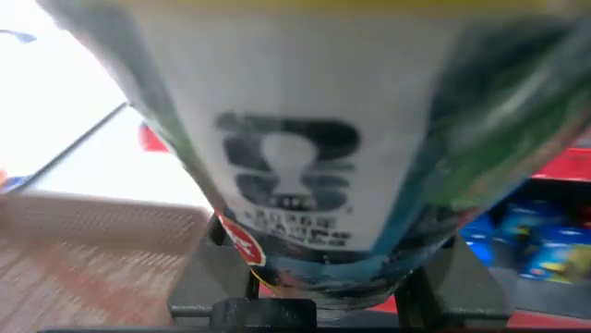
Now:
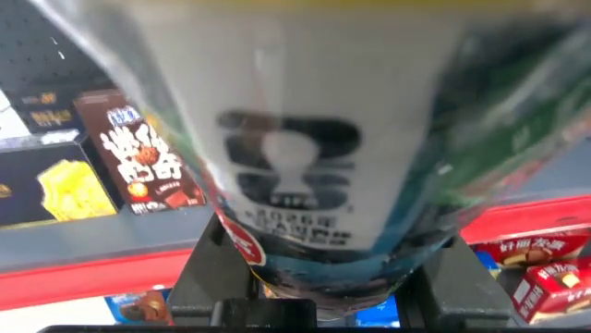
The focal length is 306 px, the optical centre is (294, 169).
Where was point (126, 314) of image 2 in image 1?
hidden
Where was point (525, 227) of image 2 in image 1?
out of view
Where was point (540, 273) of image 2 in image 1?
out of view
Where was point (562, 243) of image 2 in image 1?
out of view
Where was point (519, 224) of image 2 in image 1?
out of view
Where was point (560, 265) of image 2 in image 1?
out of view
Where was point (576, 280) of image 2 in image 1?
out of view
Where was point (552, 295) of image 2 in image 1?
out of view
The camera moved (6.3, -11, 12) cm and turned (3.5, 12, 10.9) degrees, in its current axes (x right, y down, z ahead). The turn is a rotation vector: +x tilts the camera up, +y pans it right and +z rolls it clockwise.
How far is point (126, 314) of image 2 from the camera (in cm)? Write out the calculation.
Match in image 1: hidden, so can't triangulate
Estimated depth ~ 63.0 cm
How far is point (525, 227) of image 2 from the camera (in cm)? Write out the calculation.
Match in image 1: out of view, so can't triangulate
Estimated depth ~ 36.2 cm
